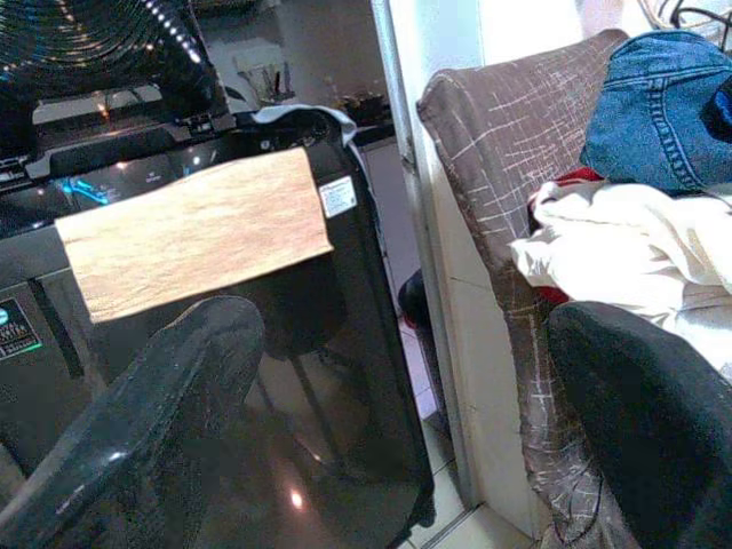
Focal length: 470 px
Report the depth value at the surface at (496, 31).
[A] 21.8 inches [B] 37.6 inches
A
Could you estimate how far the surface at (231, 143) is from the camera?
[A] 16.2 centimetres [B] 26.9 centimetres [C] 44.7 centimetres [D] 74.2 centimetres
D
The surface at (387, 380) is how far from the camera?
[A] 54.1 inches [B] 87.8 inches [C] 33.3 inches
C
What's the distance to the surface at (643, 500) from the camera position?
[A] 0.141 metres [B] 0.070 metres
B
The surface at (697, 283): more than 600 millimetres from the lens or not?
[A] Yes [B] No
B
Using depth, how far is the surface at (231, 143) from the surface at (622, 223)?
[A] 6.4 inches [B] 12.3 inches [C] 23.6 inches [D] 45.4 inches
C
